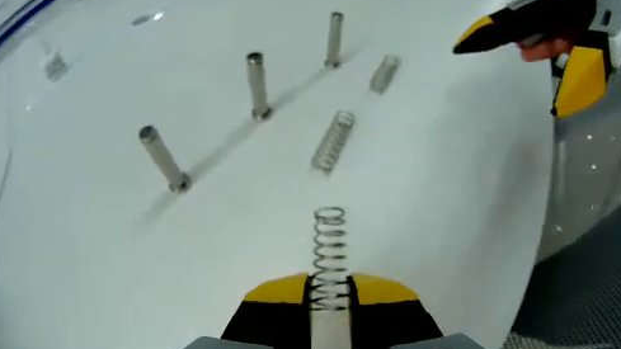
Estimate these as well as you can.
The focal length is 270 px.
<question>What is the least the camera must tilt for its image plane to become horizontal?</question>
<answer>32 degrees</answer>
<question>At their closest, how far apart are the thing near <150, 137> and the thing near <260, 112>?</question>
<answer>7.1 cm</answer>
